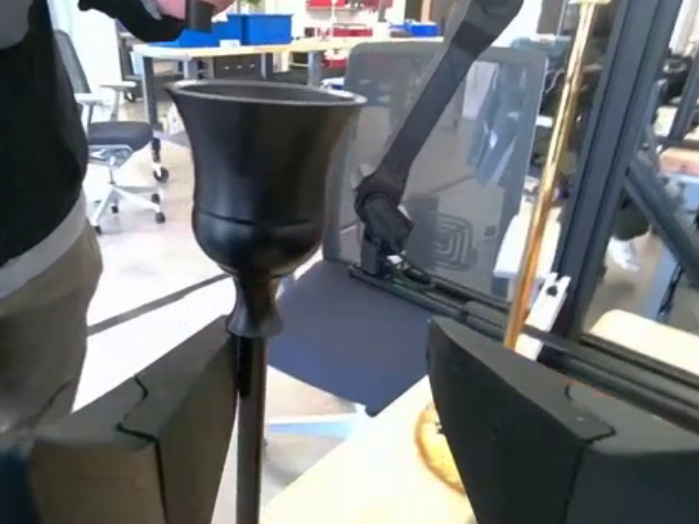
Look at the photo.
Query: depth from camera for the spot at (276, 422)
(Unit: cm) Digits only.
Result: 145.0
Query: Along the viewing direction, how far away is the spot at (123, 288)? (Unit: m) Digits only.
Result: 2.276
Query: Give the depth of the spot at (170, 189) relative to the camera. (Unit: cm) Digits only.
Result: 354.2
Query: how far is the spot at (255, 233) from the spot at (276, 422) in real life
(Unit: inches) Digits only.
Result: 57.3
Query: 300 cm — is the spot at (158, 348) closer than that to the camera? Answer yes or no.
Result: Yes
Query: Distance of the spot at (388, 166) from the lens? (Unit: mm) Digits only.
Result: 624
